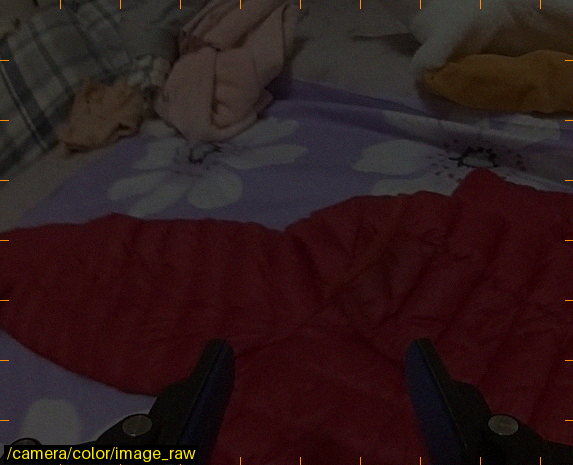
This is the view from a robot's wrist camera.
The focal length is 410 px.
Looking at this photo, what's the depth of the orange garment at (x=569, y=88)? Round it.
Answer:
0.29 meters
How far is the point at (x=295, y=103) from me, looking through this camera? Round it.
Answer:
0.54 meters
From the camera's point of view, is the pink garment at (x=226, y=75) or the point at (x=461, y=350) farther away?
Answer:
the pink garment at (x=226, y=75)
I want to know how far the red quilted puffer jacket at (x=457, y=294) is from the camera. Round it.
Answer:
0.22 meters
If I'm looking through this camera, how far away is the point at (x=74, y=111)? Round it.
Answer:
0.71 meters
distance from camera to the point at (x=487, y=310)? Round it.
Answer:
0.21 meters
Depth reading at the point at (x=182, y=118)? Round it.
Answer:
0.54 meters
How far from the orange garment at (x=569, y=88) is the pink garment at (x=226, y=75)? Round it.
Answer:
0.42 meters
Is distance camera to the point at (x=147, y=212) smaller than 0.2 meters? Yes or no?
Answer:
no
